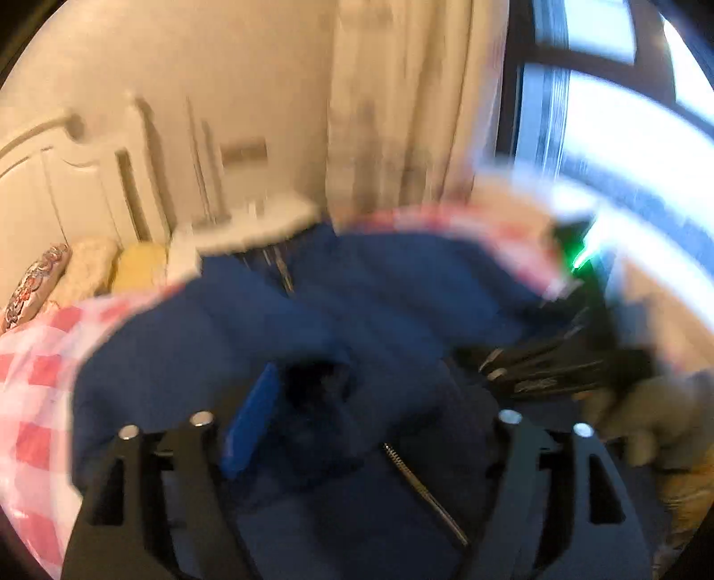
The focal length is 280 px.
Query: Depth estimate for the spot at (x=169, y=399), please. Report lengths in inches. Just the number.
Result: 5.7
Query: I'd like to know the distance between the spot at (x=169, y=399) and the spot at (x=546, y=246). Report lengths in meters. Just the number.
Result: 0.552
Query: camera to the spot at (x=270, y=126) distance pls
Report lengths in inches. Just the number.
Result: 32.2
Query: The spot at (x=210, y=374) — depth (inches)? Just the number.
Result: 6.5
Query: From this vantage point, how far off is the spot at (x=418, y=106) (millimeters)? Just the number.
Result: 546
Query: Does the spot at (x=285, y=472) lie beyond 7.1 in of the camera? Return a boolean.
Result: False
